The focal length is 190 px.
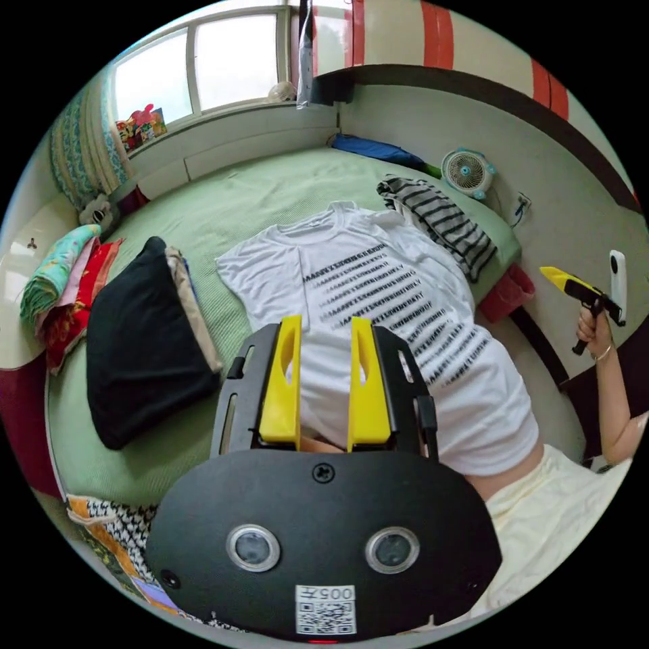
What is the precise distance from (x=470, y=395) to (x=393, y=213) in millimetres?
446

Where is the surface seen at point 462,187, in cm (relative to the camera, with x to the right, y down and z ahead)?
(67.8, -71.4, 64.8)

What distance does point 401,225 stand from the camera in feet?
1.382

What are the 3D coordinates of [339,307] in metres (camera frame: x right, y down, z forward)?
(0.021, -0.039, 0.331)

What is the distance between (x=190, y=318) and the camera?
276mm

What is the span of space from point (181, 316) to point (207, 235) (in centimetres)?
31.9

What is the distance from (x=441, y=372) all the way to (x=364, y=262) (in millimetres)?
263

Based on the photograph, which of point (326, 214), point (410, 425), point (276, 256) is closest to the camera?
point (410, 425)

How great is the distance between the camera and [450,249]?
0.377 meters

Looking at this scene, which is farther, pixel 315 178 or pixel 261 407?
pixel 315 178

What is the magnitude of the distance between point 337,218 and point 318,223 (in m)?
0.057

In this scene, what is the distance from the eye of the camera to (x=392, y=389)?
0.078 meters

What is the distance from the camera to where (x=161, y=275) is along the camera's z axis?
261 millimetres

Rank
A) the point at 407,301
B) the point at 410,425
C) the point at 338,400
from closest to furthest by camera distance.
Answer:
the point at 410,425 → the point at 338,400 → the point at 407,301

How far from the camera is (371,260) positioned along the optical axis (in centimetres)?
39.0

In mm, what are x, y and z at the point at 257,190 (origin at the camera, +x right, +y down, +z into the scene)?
(-279, -548, 606)

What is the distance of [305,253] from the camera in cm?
39.9

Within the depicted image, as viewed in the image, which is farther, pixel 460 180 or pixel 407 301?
pixel 460 180

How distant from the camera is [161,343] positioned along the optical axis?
23.0 cm

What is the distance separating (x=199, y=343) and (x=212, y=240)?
12.87 inches

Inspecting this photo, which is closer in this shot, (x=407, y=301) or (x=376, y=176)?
(x=407, y=301)

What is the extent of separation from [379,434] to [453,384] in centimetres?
24.3

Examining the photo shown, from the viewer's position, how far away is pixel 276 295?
0.344 metres
